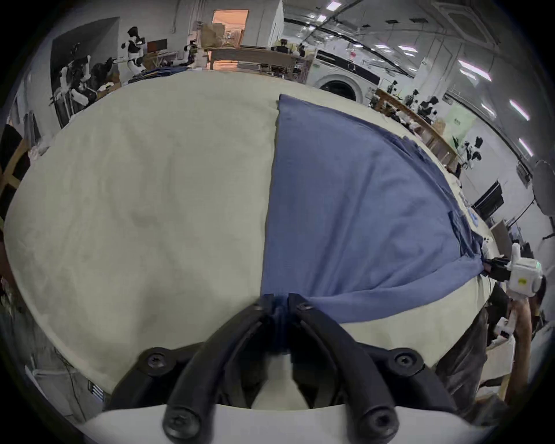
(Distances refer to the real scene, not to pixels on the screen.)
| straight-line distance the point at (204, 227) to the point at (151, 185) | 7.9cm |
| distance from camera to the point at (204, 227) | 12.4cm |
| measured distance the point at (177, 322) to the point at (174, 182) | 12.4cm |
